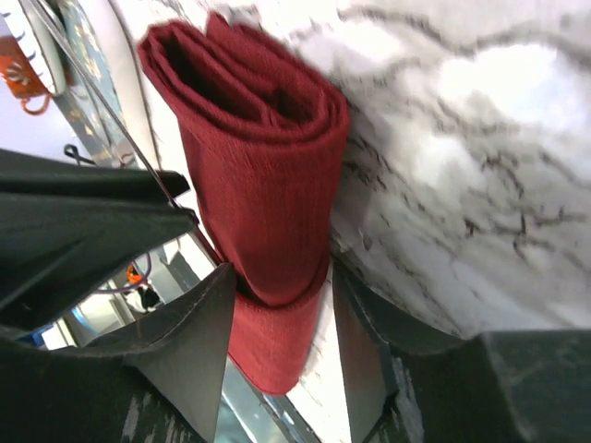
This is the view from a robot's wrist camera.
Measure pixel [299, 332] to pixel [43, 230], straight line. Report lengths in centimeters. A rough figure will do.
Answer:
They're about 12 centimeters apart.
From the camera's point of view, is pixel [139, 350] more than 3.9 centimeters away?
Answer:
Yes
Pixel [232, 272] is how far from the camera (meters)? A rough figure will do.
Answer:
I'd say 0.14 meters.
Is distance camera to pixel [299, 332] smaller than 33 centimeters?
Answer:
Yes
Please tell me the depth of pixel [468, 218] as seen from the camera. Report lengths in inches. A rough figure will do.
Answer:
It's roughly 4 inches from the lens.
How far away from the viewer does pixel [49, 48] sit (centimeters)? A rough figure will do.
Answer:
34 centimeters, roughly.
